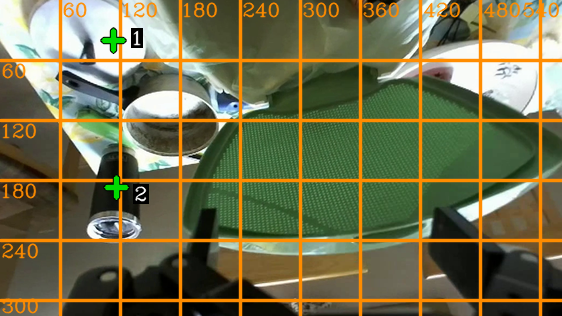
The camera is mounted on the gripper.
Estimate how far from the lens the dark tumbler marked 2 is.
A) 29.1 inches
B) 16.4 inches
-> A
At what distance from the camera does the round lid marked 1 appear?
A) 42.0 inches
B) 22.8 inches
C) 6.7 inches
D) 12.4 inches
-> B
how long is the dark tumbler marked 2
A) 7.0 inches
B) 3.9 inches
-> A
